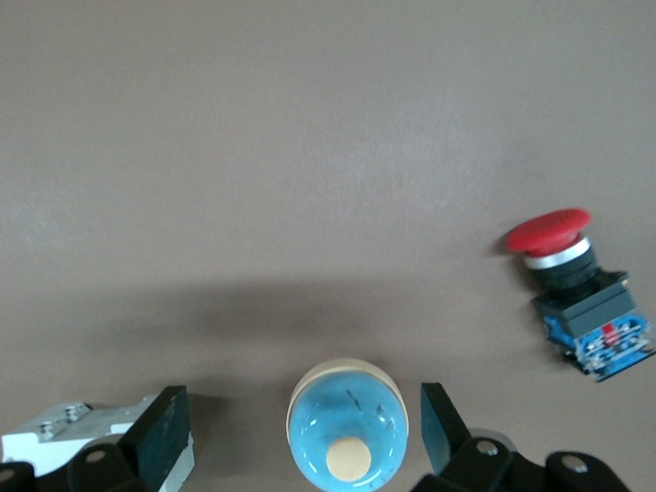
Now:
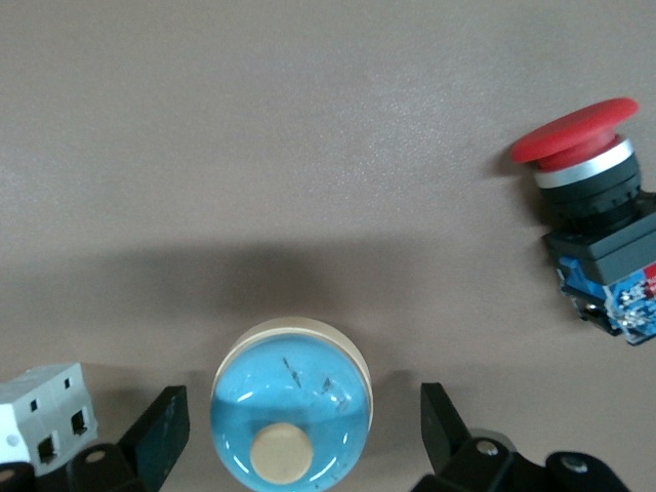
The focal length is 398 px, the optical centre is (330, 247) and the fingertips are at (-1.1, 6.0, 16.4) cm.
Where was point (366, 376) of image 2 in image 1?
[403, 404]
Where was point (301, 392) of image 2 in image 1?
[361, 414]
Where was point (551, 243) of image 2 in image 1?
[538, 305]
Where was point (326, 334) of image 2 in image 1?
[374, 372]
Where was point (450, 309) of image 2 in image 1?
[464, 352]
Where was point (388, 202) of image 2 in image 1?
[420, 272]
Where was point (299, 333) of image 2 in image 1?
[356, 371]
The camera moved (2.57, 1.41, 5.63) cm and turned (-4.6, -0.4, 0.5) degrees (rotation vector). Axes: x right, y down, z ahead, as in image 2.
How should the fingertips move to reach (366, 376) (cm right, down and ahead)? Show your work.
Same point in image 1: (403, 404)
Lens distortion: small
With the camera's turn undone = (403, 404) rotated by (4.6, 0.4, -0.5) degrees = (405, 368)
Parallax in x = 405 − 366 = 39 px
Pixels from centre = 405 − 330 = 75 px
Depth = (focal length × move right − pixels from centre × move ahead) / parallax = (398 × 2.57 − 75 × 5.63) / 39 = (1022.86 − 422.25) / 39 = 600.61 / 39 = 15.4 cm
Right of the camera = (x − centre x) × depth / focal length = (366 − 330) × 15.4 / 398 = 1.4 cm
Down from the camera = (y − centre y) × depth / focal length = (376 − 247) × 15.4 / 398 = 5.0 cm
From the fingertips = (right, down, depth) − fingertips = (1.4, 5.0, 15.4) − (-1.1, 6.0, 16.4) = (2.5, -1.0, -1.0) cm
If I closed now, would that point be between the fingertips? maybe
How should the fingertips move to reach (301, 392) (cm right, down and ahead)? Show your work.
Same point in image 1: (361, 414)
Lens distortion: small
With the camera's turn undone = (361, 414) rotated by (4.6, 0.4, -0.5) degrees = (364, 377)
Parallax in x = 364 − 301 = 63 px
Pixels from centre = 364 − 330 = 34 px
Depth = (focal length × move right − pixels from centre × move ahead) / parallax = (398 × 2.57 − 34 × 5.63) / 63 = (1022.86 − 191.42) / 63 = 831.44 / 63 = 13.2 cm
Right of the camera = (x − centre x) × depth / focal length = (301 − 330) × 13.2 / 398 = -1.0 cm
Down from the camera = (y − centre y) × depth / focal length = (392 − 247) × 13.2 / 398 = 4.8 cm
From the fingertips = (right, down, depth) − fingertips = (-1.0, 4.8, 13.2) − (-1.1, 6.0, 16.4) = (0.1, -1.2, -3.2) cm
If I closed now, would that point be between the fingertips? maybe
